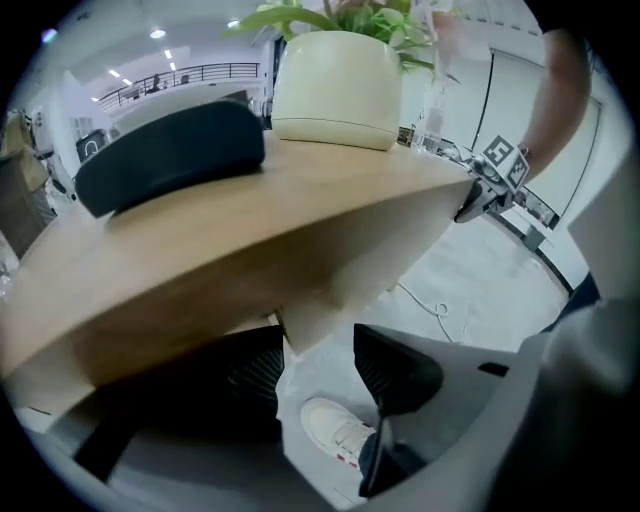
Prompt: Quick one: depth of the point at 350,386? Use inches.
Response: It's roughly 13.1 in from the lens.

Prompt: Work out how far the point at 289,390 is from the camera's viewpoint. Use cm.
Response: Somewhere near 32.5 cm.

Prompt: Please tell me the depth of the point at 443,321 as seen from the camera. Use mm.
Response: 454 mm from the camera.

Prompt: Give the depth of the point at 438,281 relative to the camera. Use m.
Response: 0.596 m.

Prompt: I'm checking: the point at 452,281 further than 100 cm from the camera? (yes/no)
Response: No.

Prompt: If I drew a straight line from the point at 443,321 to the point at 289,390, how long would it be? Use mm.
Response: Just about 587 mm.

